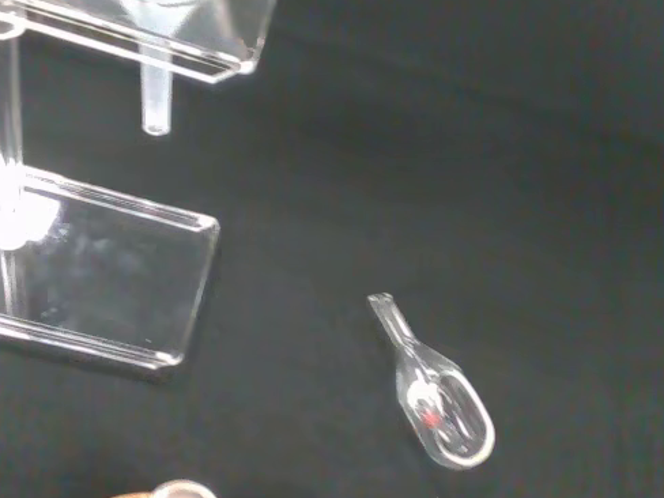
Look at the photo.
### How far from the camera would you say pixel <636, 17> is? Answer in m. Format: JSON
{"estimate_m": 0.644}

### Which is more close to camera, pixel <619, 342> or pixel <74, 347>? Format: JSON
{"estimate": "pixel <74, 347>"}

### How far is pixel <543, 397> located from pixel <636, 17>? Answer in m. Format: JSON
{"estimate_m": 0.336}

### how far away is pixel <543, 397> from the camera in this shot
Answer in m. Format: JSON
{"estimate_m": 0.459}

### In this picture, how far from the camera is pixel <389, 275>? Answer in m. Format: JSON
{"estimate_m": 0.480}

### Find the distance between pixel <625, 217> and the camera. Answer in m. Format: JSON
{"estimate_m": 0.563}

